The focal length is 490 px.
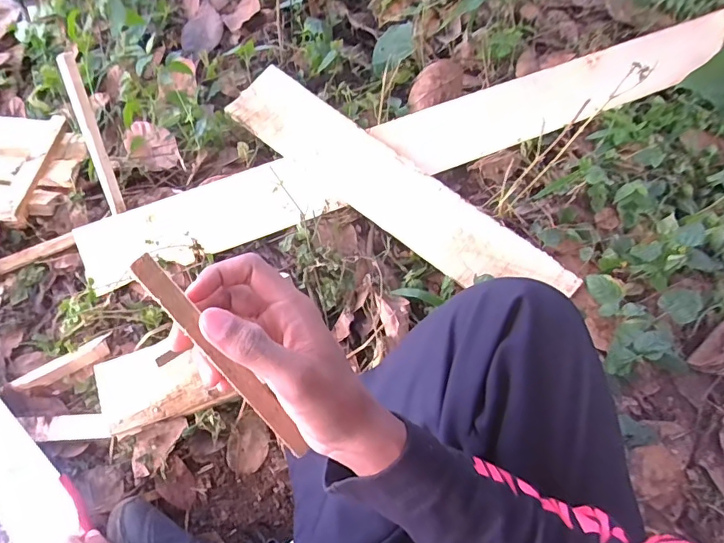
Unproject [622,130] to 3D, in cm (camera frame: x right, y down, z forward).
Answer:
(40.9, -22.3, 82.2)

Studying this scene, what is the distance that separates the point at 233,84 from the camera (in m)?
0.803

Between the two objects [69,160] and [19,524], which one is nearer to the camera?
[19,524]

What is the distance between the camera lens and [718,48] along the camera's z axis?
78.5 centimetres

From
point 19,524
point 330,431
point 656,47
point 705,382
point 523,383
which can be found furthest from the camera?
point 656,47

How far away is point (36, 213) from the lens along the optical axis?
2.262ft

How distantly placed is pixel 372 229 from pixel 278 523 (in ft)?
1.386

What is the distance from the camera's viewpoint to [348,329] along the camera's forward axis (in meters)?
0.668

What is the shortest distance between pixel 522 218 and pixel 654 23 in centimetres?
46.3

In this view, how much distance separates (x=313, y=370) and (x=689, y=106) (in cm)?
84.3

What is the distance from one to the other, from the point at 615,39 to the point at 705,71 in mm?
152

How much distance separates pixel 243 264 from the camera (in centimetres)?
28.2

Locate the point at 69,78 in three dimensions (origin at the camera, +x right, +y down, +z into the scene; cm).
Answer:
(-40.3, -26.5, 63.7)

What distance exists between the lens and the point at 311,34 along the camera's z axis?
857 millimetres

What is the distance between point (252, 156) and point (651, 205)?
1.936 ft

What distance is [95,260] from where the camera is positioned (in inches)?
26.55

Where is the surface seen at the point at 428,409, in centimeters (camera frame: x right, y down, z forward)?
(6.0, 12.9, 45.9)

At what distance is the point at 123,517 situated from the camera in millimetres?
496

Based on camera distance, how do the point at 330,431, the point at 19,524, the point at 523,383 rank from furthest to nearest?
the point at 19,524 > the point at 523,383 > the point at 330,431

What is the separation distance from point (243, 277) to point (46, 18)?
0.927 meters

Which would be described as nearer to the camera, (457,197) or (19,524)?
(19,524)

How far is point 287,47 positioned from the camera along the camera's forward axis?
0.837m

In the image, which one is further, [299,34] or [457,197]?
[299,34]
